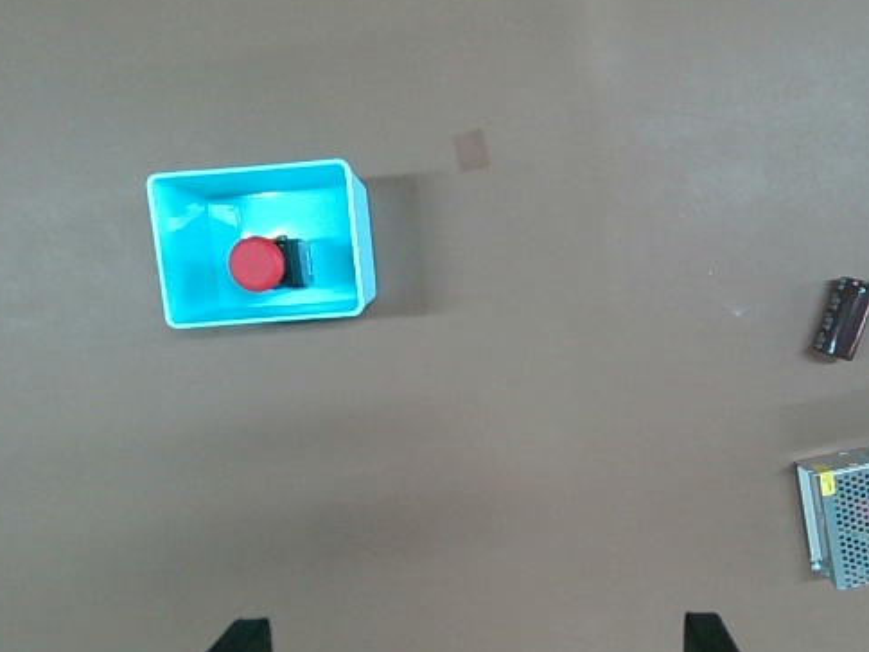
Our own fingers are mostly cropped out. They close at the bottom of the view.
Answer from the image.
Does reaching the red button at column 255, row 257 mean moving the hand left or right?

left

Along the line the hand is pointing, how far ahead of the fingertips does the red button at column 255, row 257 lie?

13.1 in

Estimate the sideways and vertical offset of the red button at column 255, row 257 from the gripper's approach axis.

left: 7.1 in, then up: 4.4 in

